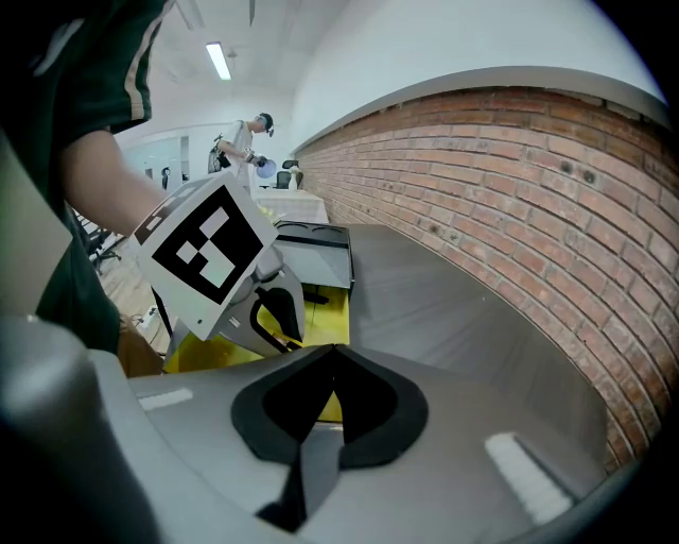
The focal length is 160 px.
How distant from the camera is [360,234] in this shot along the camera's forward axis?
693 mm

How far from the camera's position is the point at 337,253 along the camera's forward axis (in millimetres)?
351

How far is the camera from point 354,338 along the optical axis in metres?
0.25

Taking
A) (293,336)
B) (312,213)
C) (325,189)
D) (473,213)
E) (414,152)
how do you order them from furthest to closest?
(325,189) > (312,213) > (414,152) > (473,213) > (293,336)

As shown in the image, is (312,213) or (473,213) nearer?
(473,213)

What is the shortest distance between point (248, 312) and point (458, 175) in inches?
29.60

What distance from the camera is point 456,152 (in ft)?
1.50

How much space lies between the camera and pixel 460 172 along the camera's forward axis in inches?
18.41

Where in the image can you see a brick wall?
(510, 170)

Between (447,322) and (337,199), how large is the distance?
1.40 m

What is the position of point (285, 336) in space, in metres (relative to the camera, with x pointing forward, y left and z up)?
(0.197, 0.067, -0.090)

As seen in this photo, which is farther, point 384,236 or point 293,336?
point 384,236

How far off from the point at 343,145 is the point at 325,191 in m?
0.57

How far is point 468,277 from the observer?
474 millimetres

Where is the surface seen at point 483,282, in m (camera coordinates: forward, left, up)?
(0.448, -0.509, -0.052)

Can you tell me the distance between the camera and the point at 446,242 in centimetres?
57.8

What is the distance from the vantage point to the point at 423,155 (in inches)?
23.47

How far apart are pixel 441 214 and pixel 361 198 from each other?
0.65 meters
